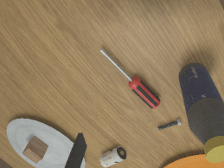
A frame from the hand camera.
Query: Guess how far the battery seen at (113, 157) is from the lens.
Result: I'd estimate 39.9 centimetres.
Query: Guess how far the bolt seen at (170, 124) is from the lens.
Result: I'd estimate 34.6 centimetres.
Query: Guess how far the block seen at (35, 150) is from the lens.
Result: I'd estimate 42.7 centimetres.
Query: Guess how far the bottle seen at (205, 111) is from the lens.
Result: I'd estimate 18.6 centimetres.
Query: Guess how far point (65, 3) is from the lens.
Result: I'd estimate 27.0 centimetres.
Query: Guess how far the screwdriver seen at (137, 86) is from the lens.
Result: I'd estimate 29.8 centimetres.
